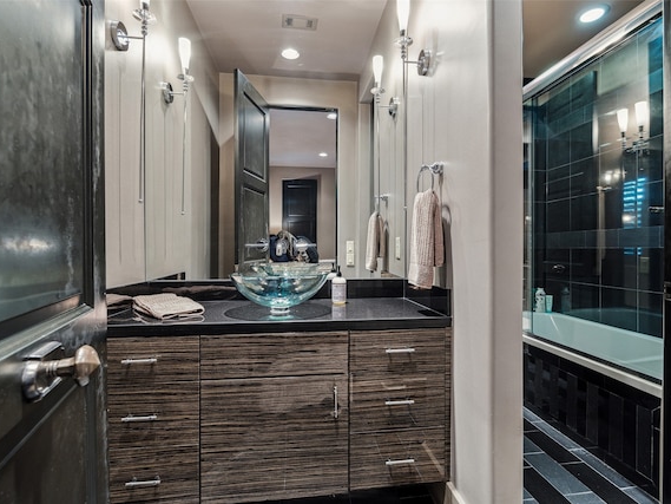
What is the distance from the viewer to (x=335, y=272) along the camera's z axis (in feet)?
6.64

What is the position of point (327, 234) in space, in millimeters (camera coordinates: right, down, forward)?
(-45, -97, 2027)

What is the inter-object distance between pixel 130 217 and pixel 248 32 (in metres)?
1.14

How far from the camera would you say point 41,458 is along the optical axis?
2.11ft

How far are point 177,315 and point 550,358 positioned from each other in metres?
2.19

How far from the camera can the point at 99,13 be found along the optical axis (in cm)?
89

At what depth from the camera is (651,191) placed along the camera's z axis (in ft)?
7.70

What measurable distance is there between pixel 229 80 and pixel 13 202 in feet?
5.19

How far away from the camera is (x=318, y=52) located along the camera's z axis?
77.5 inches

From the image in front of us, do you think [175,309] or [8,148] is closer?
[8,148]

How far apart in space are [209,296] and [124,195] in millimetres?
687

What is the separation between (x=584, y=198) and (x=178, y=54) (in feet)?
9.57

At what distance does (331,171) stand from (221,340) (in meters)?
1.08

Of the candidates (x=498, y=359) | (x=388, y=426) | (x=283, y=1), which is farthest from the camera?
(x=283, y=1)

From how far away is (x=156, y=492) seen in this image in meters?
1.35

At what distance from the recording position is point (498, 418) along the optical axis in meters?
1.18

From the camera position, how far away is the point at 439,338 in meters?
1.46

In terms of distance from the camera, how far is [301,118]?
1.99 m

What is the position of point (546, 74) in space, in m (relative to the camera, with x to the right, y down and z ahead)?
(1.58, -1.32, 2.72)

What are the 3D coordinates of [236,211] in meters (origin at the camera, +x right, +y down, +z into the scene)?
(-0.51, -0.21, 1.92)

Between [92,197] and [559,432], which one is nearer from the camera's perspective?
[92,197]

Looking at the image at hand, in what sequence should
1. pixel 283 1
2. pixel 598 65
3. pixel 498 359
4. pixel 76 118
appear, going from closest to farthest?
pixel 76 118, pixel 498 359, pixel 283 1, pixel 598 65

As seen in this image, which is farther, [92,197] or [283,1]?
[283,1]
